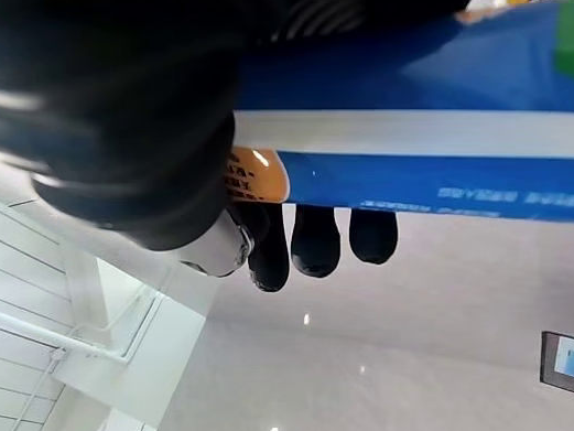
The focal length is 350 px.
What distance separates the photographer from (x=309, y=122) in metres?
0.08

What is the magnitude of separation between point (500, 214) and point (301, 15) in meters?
0.06

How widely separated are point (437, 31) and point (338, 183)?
0.03m

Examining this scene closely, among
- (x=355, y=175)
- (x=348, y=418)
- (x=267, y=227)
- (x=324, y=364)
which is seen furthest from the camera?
(x=324, y=364)

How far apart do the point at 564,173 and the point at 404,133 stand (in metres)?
0.03

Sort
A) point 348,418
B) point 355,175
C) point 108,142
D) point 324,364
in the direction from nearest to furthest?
point 108,142 → point 355,175 → point 348,418 → point 324,364

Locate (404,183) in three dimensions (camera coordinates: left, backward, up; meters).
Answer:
(-0.025, -0.076, 0.007)

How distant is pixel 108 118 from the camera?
0.171ft

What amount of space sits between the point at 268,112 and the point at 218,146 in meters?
0.01

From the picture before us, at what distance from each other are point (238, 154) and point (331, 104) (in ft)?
0.09

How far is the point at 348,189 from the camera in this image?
0.08 m

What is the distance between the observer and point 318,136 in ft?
0.25

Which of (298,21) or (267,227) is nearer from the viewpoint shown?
(298,21)

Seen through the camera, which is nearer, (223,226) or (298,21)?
(298,21)

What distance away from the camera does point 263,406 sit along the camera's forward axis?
4.867 feet

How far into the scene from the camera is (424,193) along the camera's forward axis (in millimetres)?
75

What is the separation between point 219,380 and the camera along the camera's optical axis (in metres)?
1.65

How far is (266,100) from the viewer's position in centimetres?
7.7

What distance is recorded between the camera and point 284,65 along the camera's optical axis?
0.08 meters

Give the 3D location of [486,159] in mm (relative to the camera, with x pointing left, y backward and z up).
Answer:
(-37, -65, 10)

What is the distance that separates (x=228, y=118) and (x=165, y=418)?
2.02 meters

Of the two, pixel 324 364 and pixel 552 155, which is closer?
pixel 552 155

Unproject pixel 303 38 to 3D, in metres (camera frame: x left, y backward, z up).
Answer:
(-0.003, -0.074, 0.036)
